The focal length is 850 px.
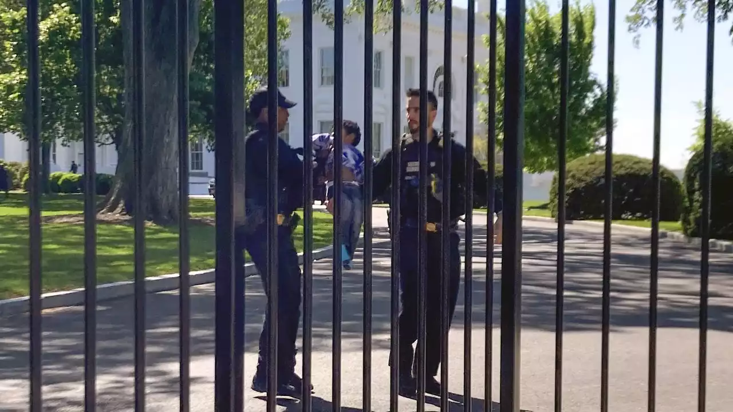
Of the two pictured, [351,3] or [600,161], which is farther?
[600,161]

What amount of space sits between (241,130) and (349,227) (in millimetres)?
1976

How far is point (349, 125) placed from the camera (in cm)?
530

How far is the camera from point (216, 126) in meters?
2.98

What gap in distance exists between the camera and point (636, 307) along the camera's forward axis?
384 inches

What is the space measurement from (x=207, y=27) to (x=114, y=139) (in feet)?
17.2

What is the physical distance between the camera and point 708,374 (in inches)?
249

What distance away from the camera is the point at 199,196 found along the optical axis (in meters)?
38.5

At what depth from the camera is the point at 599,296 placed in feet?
34.0

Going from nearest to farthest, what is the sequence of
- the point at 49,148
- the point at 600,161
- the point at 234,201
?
the point at 234,201 → the point at 600,161 → the point at 49,148

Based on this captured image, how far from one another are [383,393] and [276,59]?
10.1 feet

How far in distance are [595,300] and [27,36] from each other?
8.45 metres

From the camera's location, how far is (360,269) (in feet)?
47.3

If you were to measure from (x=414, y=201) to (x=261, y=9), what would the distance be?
59.4 feet

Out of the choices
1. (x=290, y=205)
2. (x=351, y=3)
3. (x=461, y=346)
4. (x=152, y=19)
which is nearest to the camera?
(x=290, y=205)

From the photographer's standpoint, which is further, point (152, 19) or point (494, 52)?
point (152, 19)

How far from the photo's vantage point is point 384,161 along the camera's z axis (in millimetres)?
5160

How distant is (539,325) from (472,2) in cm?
565

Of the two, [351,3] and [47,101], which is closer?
[351,3]

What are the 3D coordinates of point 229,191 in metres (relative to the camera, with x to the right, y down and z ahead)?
(-0.48, -0.05, 2.98)

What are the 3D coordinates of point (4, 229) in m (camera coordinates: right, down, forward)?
(-7.99, 0.51, 18.88)

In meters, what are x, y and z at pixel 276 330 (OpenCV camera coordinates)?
(-0.32, 0.45, 3.07)

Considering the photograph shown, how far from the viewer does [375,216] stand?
27.5 metres
